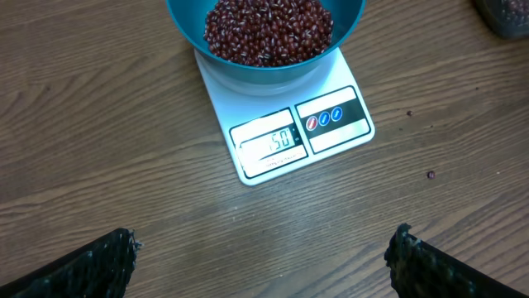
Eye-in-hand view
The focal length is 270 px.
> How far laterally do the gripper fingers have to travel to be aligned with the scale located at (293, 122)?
Best guess: 2.9cm right.
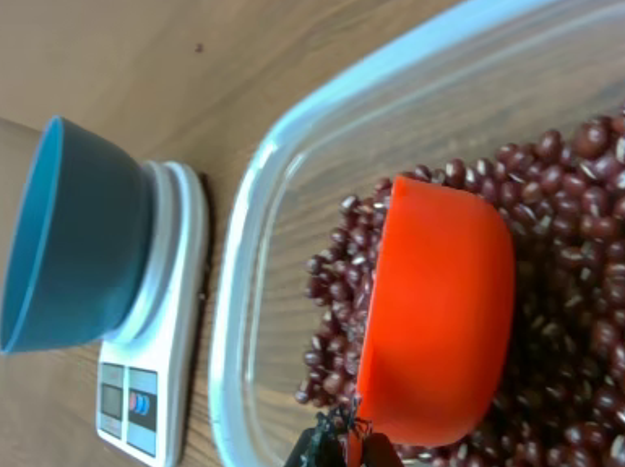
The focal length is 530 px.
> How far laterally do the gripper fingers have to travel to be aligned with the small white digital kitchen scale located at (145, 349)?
Best guess: 15.1cm left.
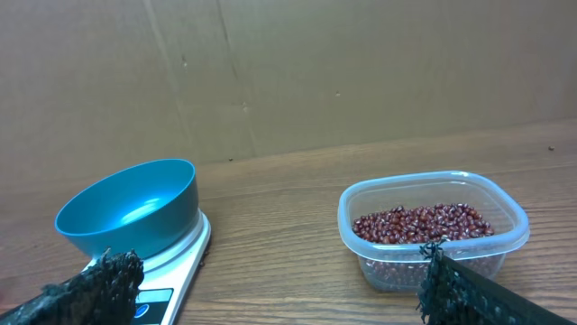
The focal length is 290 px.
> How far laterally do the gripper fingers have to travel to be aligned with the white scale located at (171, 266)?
Best guess: 13.6cm left.
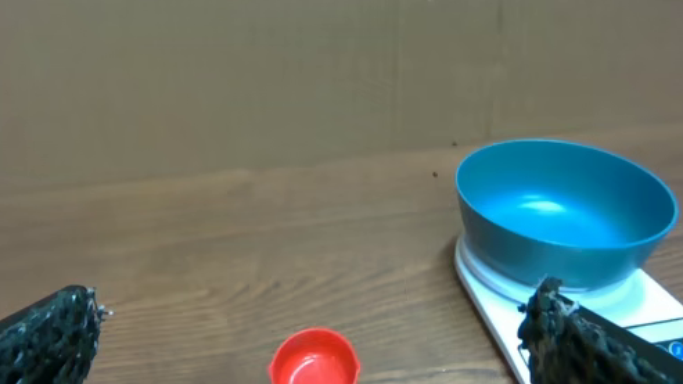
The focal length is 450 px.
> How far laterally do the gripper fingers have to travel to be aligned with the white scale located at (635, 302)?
Best guess: 25.8cm right.
